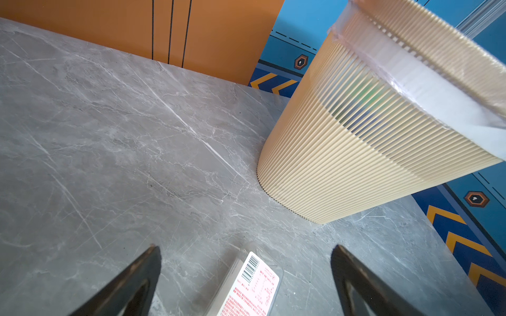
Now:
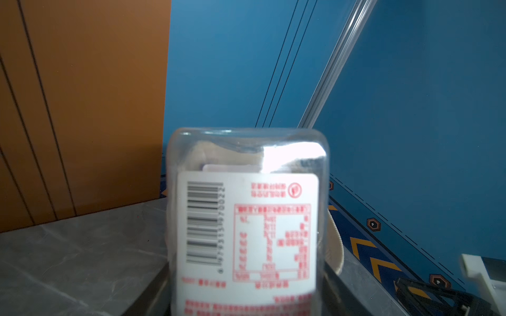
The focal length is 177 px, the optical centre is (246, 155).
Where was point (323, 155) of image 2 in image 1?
moved
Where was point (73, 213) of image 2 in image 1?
[181, 64]
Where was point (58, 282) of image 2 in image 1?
[174, 107]
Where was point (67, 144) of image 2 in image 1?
out of view
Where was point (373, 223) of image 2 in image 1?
[477, 197]
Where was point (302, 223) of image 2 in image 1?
moved
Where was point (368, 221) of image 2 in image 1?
[470, 193]
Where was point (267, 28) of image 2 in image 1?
out of view
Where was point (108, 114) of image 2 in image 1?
out of view
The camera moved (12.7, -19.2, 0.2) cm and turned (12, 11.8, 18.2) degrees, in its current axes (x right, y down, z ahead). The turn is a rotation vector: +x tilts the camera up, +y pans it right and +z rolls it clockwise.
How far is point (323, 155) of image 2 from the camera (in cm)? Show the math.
Same point in image 1: it moved, so can't triangulate
Estimated depth ~ 6.2 cm
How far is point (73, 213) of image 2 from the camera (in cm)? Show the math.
Same point in image 1: (181, 64)
Lens distortion: small, but non-square pixels can throw off triangulation
Estimated depth ~ 46.2 cm
